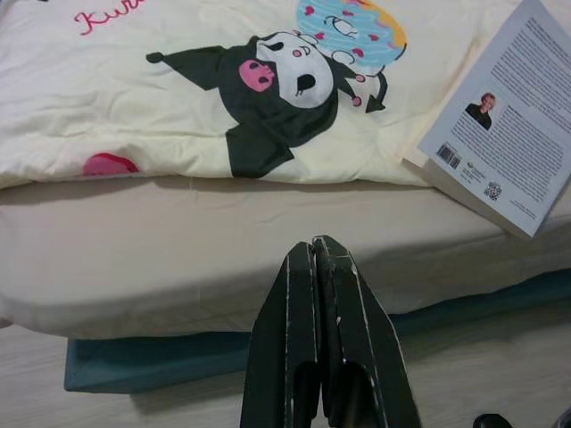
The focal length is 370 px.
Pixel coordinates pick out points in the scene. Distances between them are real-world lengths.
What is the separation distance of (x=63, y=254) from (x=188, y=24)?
288mm

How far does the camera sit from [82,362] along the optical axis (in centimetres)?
47.4

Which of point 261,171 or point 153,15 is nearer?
point 261,171

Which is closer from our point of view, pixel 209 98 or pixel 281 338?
pixel 281 338

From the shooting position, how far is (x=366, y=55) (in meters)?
0.402

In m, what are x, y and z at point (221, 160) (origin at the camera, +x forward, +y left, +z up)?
(0.355, 0.067, 0.053)

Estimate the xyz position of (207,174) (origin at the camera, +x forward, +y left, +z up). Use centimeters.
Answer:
(35.4, 8.1, 3.9)

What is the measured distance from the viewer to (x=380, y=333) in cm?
7.0

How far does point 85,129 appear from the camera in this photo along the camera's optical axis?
364 mm

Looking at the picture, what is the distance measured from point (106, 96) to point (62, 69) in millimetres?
71

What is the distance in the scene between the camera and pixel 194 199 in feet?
1.218

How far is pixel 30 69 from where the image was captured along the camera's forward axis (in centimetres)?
39.7

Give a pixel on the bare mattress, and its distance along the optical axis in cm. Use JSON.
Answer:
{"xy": [178, 258], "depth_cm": 35.3}

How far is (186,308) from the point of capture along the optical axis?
0.364 m

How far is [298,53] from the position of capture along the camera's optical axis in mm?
395

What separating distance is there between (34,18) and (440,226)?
1.735 feet

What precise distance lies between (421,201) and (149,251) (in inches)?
10.78

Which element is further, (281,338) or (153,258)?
(153,258)
